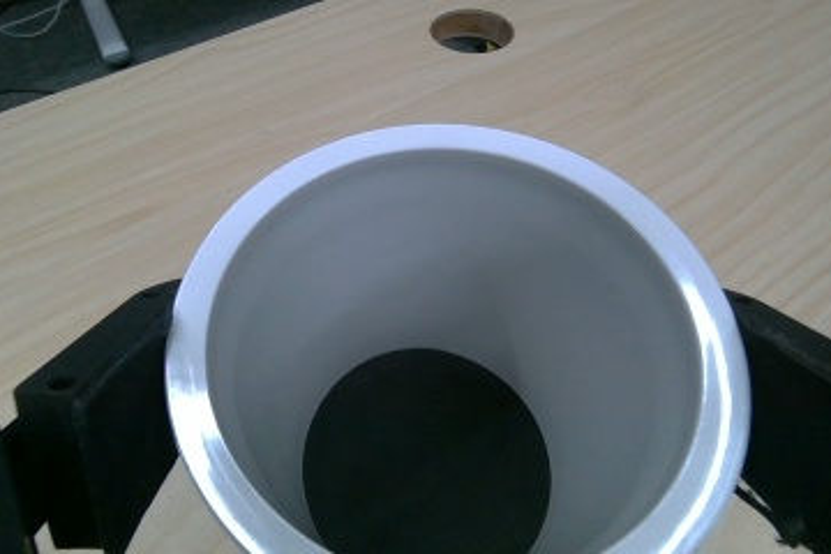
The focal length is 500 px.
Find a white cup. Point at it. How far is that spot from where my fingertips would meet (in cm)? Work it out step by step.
Where the fingertips would meet: pixel (440, 305), depth ~ 11.2 cm
White cup: pixel (444, 236), depth ~ 10.2 cm
Ahead = object depth - fingertip depth = 10.2 - 11.2 = -1.0 cm
Right of the fingertips ~ 0.0 cm
Down from the fingertips ~ -1.5 cm
Total distance = sqrt(ahead**2 + right**2 + down**2) = sqrt((-1.0)**2 + 0.0**2 + (-1.5)**2) = 1.8 cm
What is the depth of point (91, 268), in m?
0.198
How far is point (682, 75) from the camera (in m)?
0.271
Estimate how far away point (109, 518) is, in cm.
6.4
